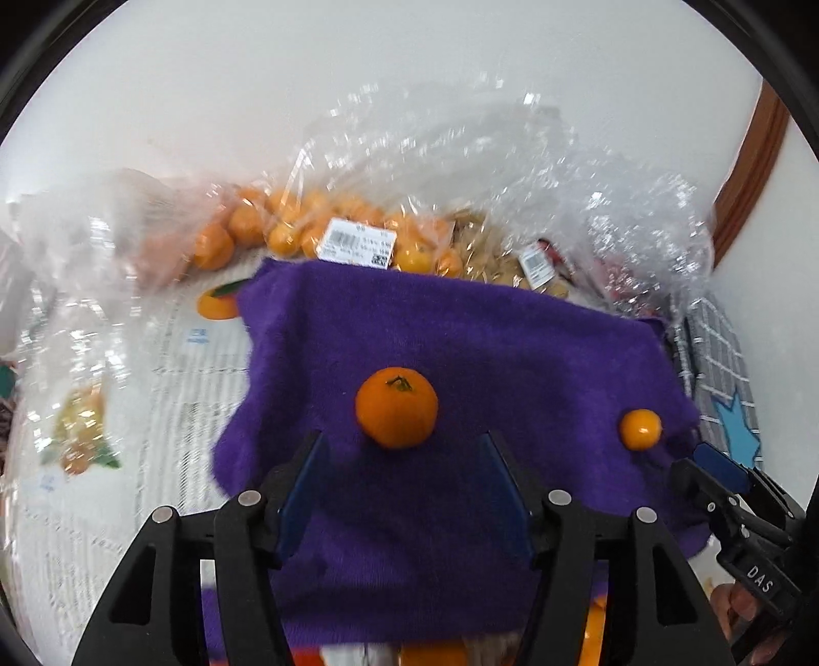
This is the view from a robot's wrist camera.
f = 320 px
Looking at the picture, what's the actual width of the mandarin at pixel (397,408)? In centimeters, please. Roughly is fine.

4 centimeters

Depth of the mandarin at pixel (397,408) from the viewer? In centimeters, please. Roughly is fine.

15 centimeters

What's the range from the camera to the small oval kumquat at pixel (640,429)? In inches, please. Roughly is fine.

7 inches

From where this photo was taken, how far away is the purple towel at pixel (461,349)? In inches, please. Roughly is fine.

9 inches

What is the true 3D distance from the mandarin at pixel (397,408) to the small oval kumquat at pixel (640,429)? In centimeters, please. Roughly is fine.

19 centimeters

